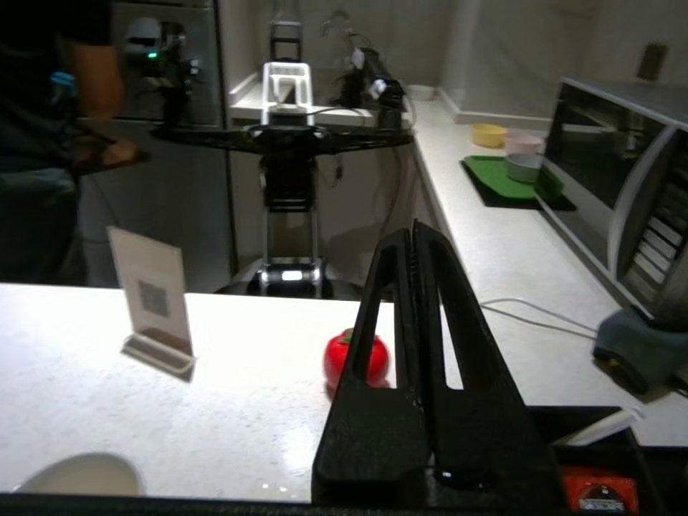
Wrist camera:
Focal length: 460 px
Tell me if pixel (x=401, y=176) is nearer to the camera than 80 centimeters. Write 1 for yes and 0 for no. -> 0
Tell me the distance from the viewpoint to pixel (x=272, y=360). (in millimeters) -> 567 millimeters.
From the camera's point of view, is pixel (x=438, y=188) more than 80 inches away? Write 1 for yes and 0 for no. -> 0
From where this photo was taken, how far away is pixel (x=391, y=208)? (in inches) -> 65.7 inches.
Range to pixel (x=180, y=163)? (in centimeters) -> 152.6 centimeters.
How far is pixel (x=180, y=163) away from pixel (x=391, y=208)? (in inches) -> 28.8 inches.
